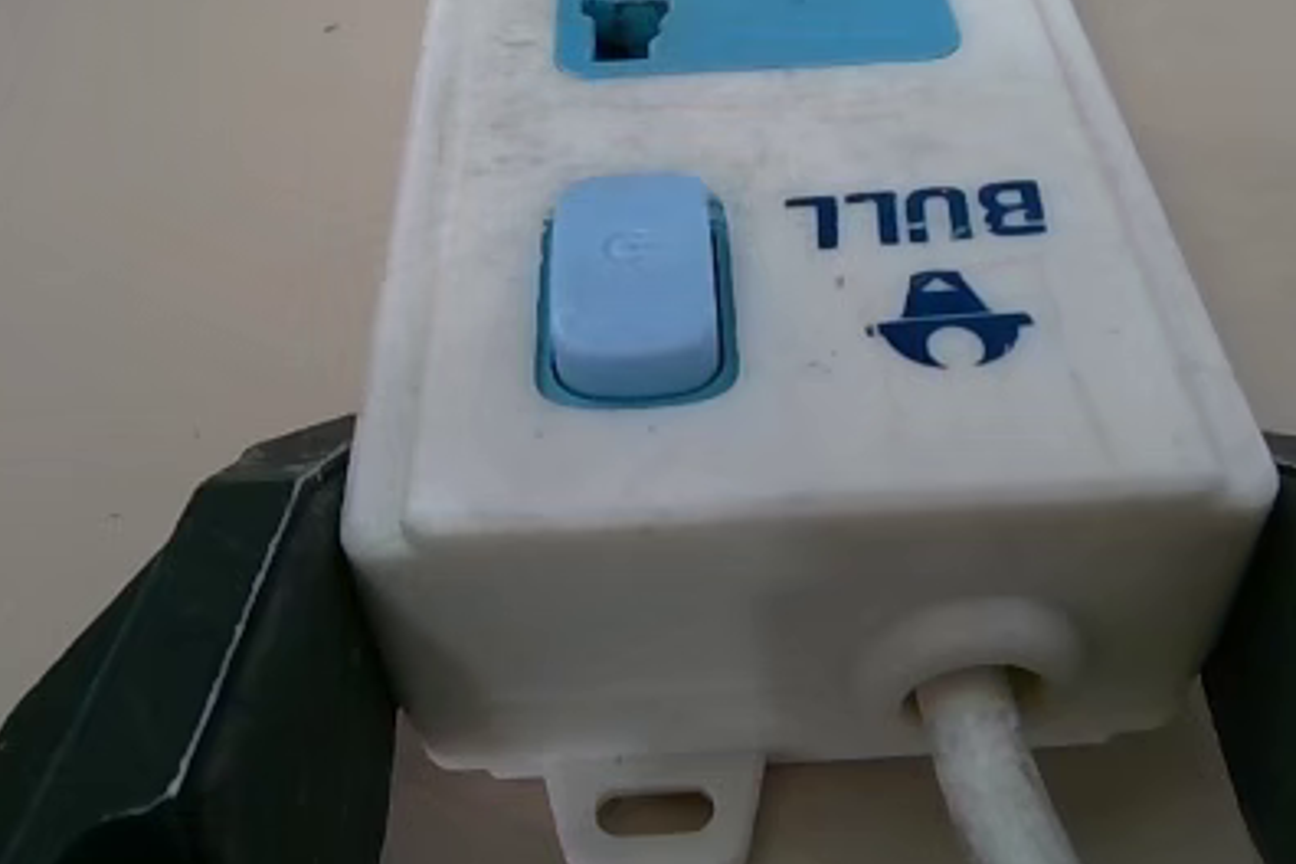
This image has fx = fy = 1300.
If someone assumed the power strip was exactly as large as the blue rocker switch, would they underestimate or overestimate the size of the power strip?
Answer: Underestimate.
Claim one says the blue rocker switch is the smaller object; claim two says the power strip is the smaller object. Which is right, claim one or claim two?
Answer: Claim one.
